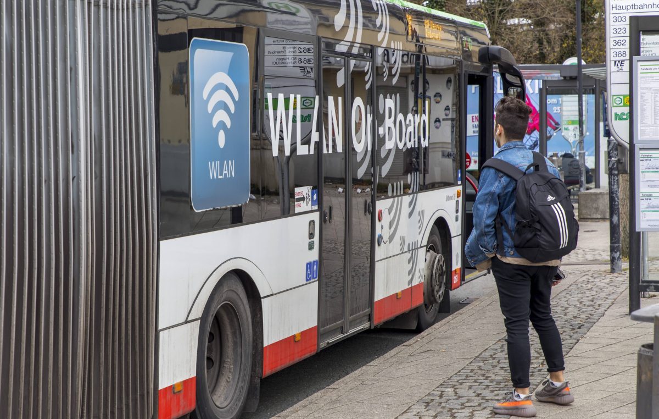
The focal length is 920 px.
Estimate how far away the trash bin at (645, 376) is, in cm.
336.1
